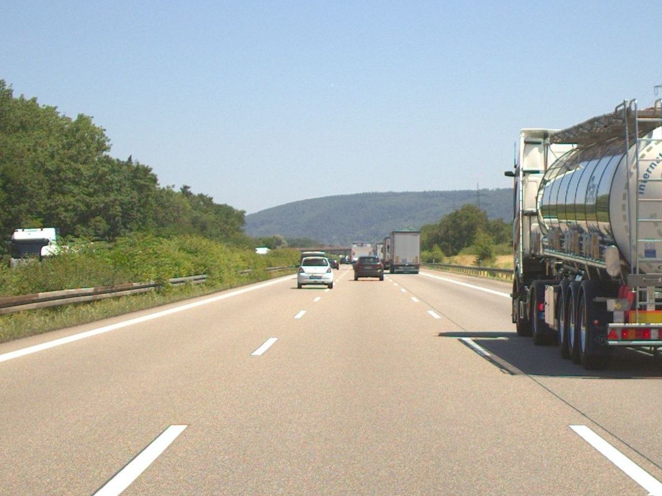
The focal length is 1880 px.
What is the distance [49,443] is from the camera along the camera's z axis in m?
15.3

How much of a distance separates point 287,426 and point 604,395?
16.6 feet

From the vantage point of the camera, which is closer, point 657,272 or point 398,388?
point 398,388

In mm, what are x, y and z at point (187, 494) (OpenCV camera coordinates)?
(-920, 1568, 12041)

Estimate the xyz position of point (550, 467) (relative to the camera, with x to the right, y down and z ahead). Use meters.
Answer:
(1.59, 1.58, 13.53)

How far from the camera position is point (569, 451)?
48.0 feet

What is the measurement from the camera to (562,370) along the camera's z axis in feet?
81.3

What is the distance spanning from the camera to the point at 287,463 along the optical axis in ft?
45.6

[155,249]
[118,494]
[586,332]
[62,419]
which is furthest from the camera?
[155,249]

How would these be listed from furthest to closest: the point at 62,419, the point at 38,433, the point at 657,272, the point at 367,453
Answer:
1. the point at 657,272
2. the point at 62,419
3. the point at 38,433
4. the point at 367,453

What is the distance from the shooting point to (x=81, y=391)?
2065 centimetres

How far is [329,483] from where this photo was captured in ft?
41.2

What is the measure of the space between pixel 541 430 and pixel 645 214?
6.71 m

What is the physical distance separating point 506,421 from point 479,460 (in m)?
3.33

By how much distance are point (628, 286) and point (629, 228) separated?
2.47 ft

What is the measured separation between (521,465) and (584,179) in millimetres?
15349

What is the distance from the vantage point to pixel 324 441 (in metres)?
15.4

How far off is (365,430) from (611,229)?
1190cm

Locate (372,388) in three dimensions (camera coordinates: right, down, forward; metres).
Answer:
(0.47, 1.57, 21.16)

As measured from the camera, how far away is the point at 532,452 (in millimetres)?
14488

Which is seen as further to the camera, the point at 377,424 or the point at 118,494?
the point at 377,424

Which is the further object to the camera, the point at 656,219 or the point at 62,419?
the point at 656,219

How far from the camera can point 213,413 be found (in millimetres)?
18089
